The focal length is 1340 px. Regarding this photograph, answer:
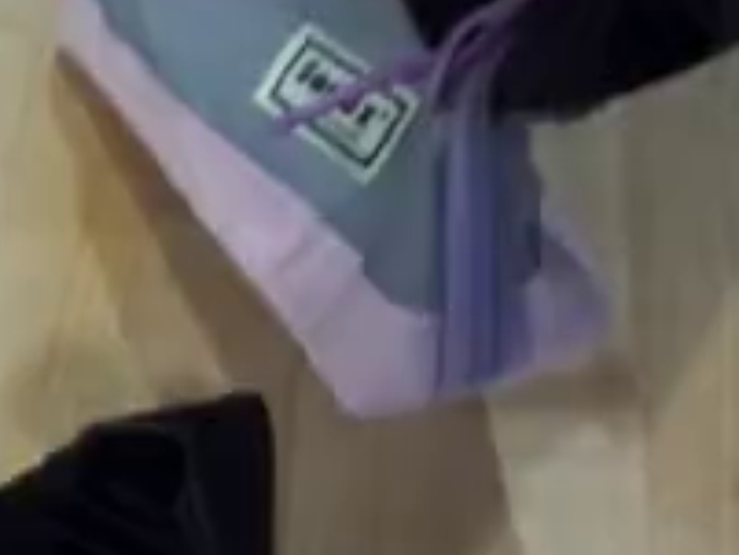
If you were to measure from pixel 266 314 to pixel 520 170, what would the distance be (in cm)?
12.0

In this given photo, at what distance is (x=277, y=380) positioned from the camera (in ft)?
1.174

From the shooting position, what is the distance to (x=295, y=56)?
11.56 inches

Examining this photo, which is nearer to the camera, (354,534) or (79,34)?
(354,534)

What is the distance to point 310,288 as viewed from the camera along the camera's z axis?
11.39 inches

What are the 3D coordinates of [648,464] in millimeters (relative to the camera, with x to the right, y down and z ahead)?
(72, 49, 351)

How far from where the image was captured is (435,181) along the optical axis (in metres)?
0.265

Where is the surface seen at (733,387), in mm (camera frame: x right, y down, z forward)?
(97, 30, 366)

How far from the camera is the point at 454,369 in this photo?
272 millimetres

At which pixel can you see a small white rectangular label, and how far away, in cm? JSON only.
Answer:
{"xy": [340, 104], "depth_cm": 28.5}

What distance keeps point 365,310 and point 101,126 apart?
15.9cm

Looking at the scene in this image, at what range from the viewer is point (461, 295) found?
266mm

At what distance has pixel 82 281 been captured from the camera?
1.225ft

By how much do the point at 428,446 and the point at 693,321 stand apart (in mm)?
85

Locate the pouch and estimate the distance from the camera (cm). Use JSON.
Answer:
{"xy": [262, 64], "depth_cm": 29.9}

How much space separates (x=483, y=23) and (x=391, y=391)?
7.9cm

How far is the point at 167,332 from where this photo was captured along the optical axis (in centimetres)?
36.5
